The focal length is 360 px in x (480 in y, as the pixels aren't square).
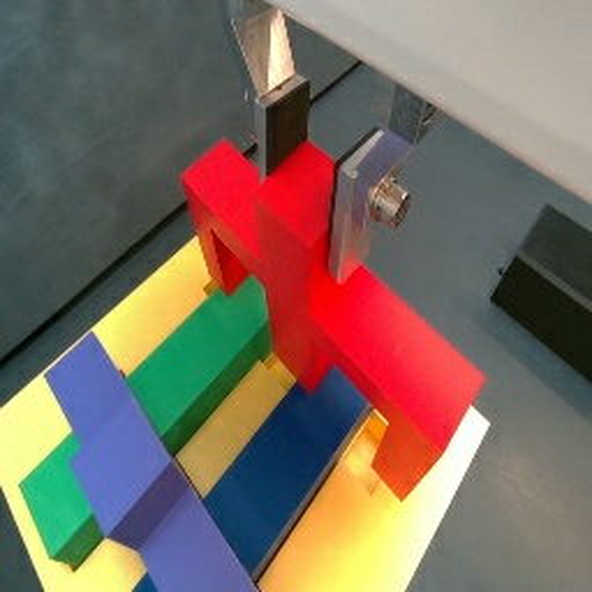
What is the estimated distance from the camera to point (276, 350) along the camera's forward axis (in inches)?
8.55

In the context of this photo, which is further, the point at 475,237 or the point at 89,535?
the point at 475,237

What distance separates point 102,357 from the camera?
199 millimetres

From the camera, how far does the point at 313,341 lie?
17.1 centimetres

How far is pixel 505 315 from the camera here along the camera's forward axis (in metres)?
0.330

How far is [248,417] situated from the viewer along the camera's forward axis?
23.0 cm

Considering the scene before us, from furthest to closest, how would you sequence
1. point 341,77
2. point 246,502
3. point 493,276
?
1. point 341,77
2. point 493,276
3. point 246,502

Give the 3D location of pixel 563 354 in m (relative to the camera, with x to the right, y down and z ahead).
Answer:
(0.235, 0.036, 0.307)

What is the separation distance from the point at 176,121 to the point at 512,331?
35.5cm

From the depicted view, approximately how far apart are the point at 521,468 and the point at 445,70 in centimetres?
28.3

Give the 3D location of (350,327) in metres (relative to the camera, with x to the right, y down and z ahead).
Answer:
(0.026, 0.009, 0.157)

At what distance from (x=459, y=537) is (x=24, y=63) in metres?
0.435

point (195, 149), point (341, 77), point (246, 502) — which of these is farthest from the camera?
point (341, 77)

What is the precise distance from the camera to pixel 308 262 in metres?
0.136

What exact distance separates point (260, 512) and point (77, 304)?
0.246 m

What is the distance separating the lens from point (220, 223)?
0.189 m

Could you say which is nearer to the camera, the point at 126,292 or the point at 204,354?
the point at 204,354

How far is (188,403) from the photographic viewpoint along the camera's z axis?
205 mm

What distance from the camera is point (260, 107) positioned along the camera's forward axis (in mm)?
131

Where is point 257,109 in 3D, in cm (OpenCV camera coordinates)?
(-1.1, -5.2, 13.3)

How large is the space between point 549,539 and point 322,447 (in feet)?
0.602

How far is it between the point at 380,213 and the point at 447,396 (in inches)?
2.56

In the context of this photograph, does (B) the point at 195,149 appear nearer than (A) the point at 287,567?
No
